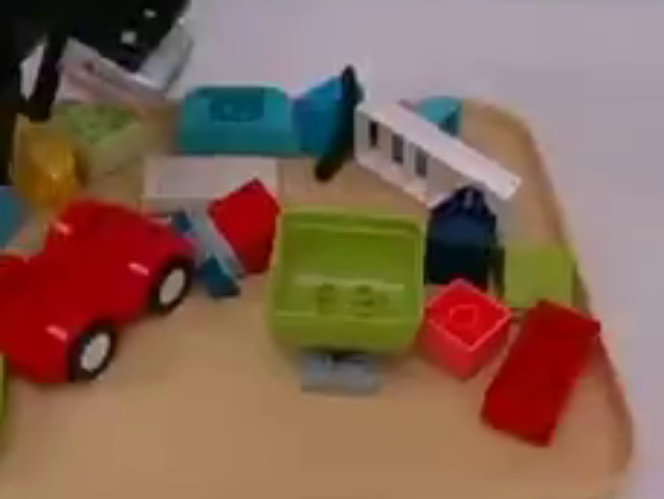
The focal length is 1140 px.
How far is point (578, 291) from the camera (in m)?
0.540
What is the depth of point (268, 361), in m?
0.498
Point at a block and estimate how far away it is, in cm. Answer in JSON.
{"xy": [465, 320], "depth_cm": 50.8}
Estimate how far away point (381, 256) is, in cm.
50.2
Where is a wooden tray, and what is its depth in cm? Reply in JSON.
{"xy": [198, 436], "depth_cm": 46.5}
